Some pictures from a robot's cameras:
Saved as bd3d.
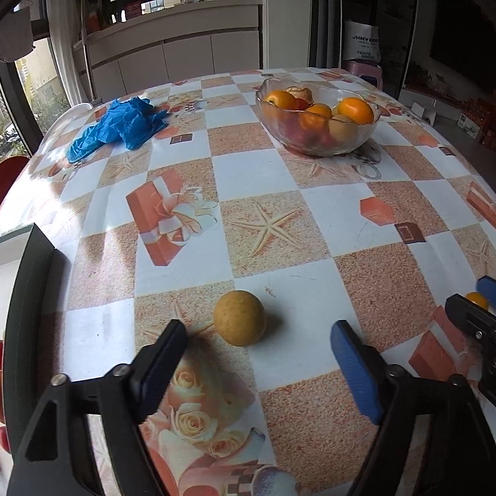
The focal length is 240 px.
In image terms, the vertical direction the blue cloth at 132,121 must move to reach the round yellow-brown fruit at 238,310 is down.
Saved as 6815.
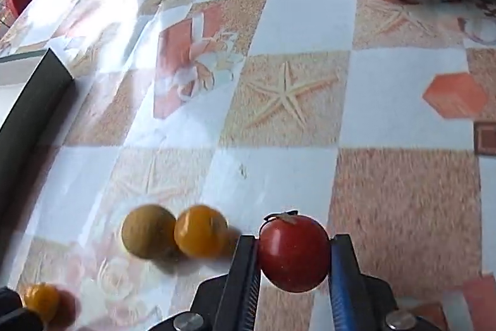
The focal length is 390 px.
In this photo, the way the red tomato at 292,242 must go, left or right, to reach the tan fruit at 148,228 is left.
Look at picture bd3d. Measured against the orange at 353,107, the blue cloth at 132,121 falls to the left in the image.
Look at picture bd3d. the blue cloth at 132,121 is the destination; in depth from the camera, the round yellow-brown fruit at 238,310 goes farther
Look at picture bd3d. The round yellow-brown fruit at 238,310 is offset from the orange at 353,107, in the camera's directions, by 10cm left, 16cm down and 7cm back.
